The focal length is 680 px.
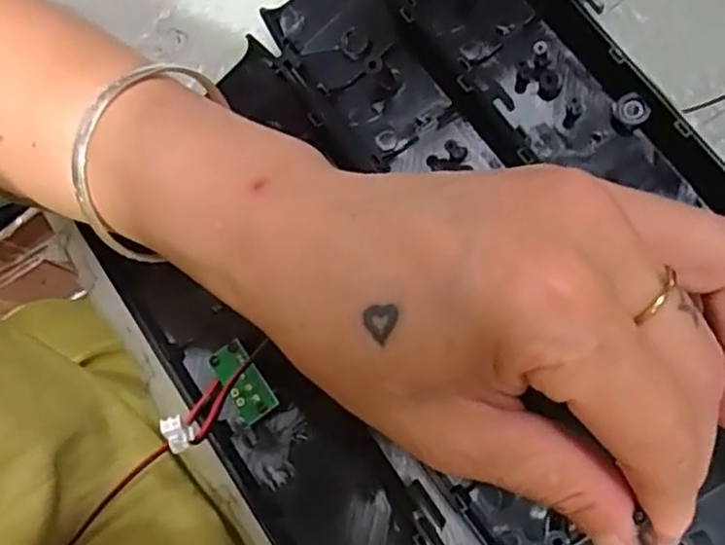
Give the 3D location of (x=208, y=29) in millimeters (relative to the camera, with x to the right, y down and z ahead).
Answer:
(-69, -108, 302)

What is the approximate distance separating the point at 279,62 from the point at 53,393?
15.1cm

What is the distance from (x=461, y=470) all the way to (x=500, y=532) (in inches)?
4.61

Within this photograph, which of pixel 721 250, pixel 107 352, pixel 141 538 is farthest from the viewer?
pixel 107 352

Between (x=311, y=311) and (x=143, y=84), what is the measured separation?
88 millimetres

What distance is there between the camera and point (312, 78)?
27.7 centimetres

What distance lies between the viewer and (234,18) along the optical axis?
299 millimetres

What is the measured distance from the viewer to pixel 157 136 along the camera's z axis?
178 mm

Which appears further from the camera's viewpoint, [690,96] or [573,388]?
[690,96]

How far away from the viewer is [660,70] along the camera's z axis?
27.4 cm

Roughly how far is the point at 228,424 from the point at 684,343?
7.17 inches

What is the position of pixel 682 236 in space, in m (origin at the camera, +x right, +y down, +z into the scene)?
(0.071, -0.008, 0.149)

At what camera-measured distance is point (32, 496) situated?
0.195 m

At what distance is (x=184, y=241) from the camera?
169 millimetres

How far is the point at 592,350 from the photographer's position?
12.1 cm

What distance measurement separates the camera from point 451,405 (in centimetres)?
14.4

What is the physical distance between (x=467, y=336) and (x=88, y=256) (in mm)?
215

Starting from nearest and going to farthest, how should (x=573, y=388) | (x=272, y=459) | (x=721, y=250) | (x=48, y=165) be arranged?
(x=573, y=388)
(x=721, y=250)
(x=48, y=165)
(x=272, y=459)

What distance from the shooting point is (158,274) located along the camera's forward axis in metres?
0.284

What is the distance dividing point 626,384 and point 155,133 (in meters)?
0.130

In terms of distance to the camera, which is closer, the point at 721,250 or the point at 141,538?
the point at 721,250

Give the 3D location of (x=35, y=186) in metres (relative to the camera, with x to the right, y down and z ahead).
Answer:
(-0.100, -0.026, 0.207)

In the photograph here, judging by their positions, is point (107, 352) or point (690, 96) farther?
point (107, 352)
